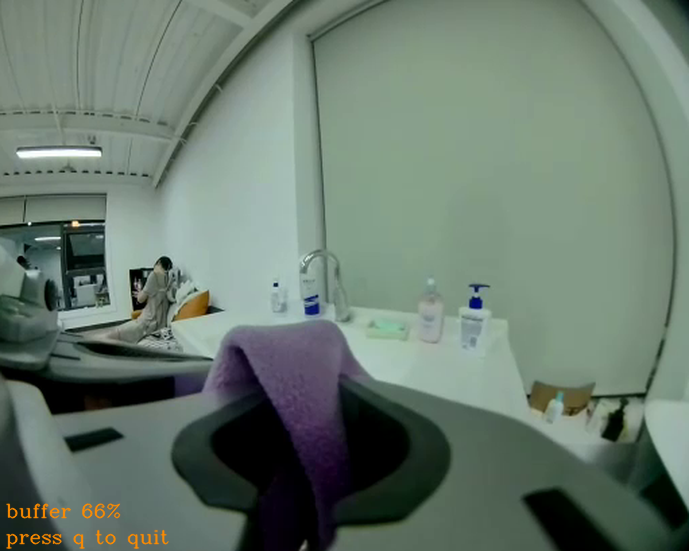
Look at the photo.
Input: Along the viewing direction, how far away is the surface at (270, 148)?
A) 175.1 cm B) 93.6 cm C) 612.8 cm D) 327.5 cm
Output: B)
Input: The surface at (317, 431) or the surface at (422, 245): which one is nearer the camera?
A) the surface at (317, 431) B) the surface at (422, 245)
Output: A)
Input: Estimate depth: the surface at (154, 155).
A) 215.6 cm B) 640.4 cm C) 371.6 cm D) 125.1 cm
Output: A)
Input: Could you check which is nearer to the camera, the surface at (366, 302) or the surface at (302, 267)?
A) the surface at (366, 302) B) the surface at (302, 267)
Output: B)
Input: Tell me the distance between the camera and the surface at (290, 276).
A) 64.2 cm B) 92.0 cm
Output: B)
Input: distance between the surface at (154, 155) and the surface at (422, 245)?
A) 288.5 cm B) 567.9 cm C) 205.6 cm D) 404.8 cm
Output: D)
